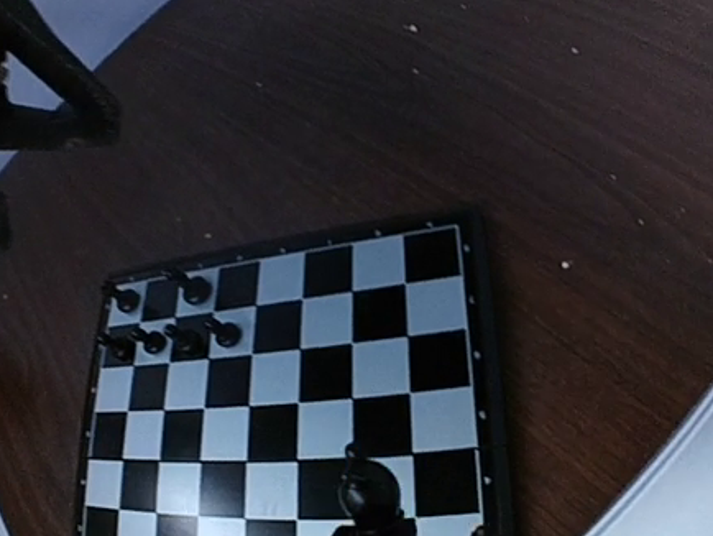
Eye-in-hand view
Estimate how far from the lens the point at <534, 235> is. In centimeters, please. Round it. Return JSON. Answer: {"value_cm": 32}
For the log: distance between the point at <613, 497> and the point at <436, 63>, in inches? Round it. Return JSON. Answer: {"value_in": 13}
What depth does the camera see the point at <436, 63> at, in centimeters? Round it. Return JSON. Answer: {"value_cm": 41}
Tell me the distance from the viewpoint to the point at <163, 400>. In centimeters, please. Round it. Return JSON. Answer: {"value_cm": 33}
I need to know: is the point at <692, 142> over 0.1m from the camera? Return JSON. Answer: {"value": true}
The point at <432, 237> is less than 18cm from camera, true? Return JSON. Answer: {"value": false}
